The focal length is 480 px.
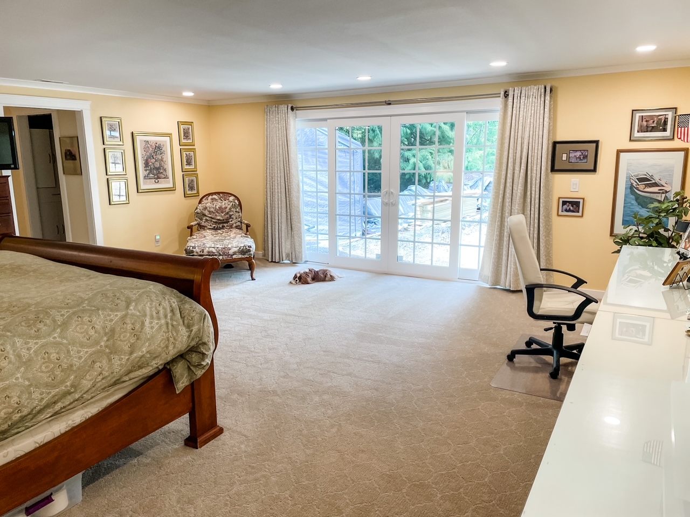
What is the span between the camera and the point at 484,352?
3656 mm

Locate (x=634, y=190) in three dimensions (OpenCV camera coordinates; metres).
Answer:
(2.78, -0.65, 4.64)

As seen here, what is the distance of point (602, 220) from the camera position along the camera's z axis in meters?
4.85

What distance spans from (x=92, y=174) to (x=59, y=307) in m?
4.43

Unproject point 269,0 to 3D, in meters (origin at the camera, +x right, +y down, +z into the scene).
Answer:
(-0.40, -1.36, 2.54)

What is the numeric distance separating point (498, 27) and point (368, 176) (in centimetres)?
315

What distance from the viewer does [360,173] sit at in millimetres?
6227

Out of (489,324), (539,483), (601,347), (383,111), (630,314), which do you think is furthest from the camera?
(383,111)

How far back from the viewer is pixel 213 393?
2539mm

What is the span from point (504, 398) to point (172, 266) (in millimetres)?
2070

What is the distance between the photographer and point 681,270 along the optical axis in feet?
7.79

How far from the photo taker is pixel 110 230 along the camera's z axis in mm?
6035

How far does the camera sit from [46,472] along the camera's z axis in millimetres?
1812

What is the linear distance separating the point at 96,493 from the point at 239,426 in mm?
750

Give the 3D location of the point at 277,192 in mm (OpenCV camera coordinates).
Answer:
(-936, -914, 6699)

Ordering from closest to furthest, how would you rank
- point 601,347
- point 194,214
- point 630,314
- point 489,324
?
point 601,347 → point 630,314 → point 489,324 → point 194,214

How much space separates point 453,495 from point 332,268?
4.63 meters

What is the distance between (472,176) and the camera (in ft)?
18.1

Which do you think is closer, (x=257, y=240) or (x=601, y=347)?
(x=601, y=347)

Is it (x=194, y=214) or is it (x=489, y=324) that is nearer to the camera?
(x=489, y=324)

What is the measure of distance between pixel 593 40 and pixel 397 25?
60.5 inches

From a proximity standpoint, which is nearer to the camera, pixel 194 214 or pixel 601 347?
pixel 601 347

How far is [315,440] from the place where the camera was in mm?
2531
